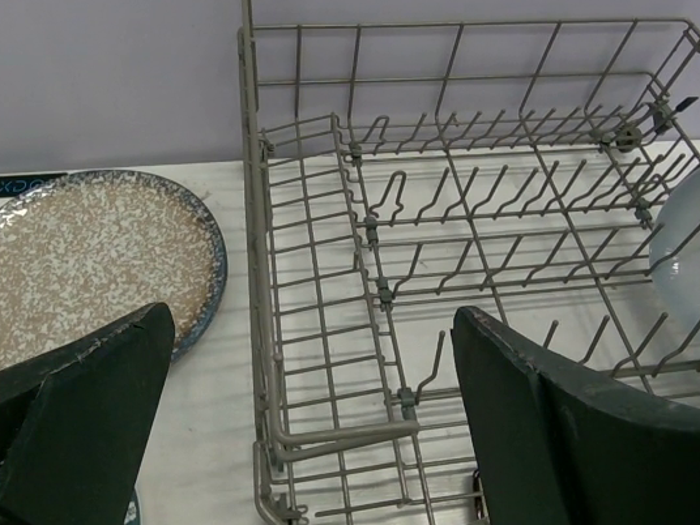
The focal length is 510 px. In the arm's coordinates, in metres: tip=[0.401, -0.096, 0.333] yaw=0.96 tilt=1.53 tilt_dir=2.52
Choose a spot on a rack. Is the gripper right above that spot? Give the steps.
Rack: pixel (397, 214)
Where the gripper would land: (294, 513)
Error right in the picture ≈ 0.103 m
Error up in the picture ≈ 0.311 m
Picture right, in the arm's axes = (cos(yaw), sin(yaw)) = (cos(0.96), sin(0.96)) = (0.574, 0.819)
Picture up, in the arm's axes = (-sin(yaw), cos(yaw)) = (-0.819, 0.574)
Move = error right * picture right + error up * picture up = 0.103 * (0.574, 0.819) + 0.311 * (-0.819, 0.574) = (-0.196, 0.263) m
New position = tip + move = (0.401, -0.096) + (-0.196, 0.263) = (0.205, 0.167) m
Distance to move = sqrt((-0.196)^2 + 0.263^2) = 0.328 m
Lined up (within 0.02 m)? 0.328 >= 0.02, so no
